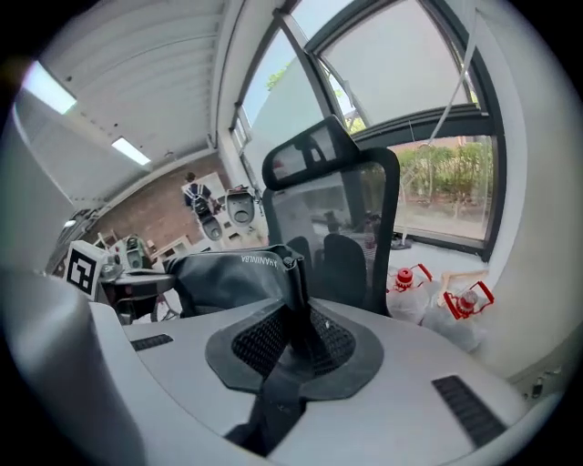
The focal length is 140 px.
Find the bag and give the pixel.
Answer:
[228,278]

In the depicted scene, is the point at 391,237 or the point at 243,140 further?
the point at 243,140

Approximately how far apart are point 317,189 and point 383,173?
0.20 m

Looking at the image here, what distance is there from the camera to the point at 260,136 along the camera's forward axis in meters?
1.79

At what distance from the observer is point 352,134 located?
2.430 feet

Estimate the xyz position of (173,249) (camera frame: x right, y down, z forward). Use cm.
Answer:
(-319.1, 48.3, 287.1)

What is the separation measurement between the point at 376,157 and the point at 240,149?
3.16 m

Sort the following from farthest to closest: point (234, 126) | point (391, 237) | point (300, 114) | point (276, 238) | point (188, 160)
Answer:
point (188, 160) > point (234, 126) > point (300, 114) > point (276, 238) > point (391, 237)

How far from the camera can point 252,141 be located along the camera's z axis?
2.07 meters

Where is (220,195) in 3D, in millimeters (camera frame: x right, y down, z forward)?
(-2063, -997, 3441)

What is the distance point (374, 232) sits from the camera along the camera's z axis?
0.33 m

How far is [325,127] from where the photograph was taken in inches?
12.75

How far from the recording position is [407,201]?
79.5 cm

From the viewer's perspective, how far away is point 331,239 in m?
0.41

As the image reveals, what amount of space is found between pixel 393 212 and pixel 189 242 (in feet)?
14.81

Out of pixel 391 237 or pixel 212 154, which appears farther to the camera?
pixel 212 154

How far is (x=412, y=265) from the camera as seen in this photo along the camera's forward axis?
0.60 meters

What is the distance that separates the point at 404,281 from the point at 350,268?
0.974ft
